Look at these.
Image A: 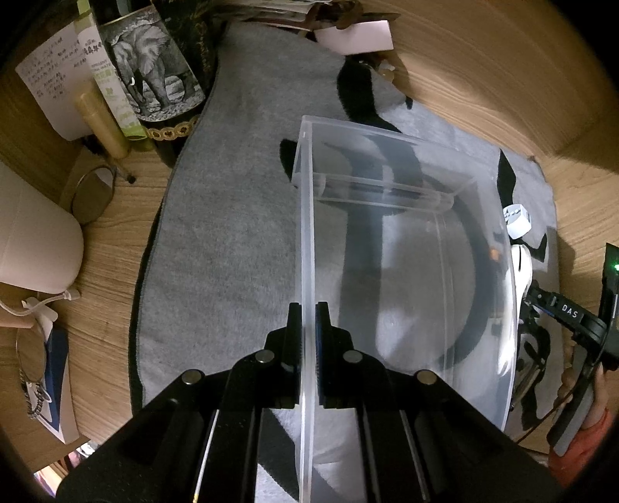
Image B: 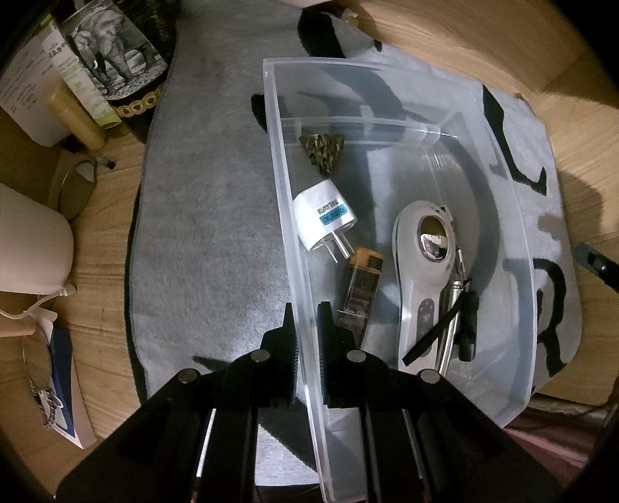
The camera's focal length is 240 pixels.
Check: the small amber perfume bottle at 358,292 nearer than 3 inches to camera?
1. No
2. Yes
1
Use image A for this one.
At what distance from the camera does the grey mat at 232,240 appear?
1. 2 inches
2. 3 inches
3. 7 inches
3
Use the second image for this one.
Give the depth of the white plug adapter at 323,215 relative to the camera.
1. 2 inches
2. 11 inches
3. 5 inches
3
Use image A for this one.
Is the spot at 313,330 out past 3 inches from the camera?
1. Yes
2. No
1
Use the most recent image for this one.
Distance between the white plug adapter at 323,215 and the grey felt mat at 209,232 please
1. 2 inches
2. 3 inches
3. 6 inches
2
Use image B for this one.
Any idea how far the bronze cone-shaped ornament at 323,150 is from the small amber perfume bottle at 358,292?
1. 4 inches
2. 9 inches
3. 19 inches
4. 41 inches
1
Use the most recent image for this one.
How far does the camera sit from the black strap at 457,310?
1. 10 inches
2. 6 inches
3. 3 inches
2
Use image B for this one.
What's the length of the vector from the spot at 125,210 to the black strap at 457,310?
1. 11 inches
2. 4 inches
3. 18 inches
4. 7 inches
1
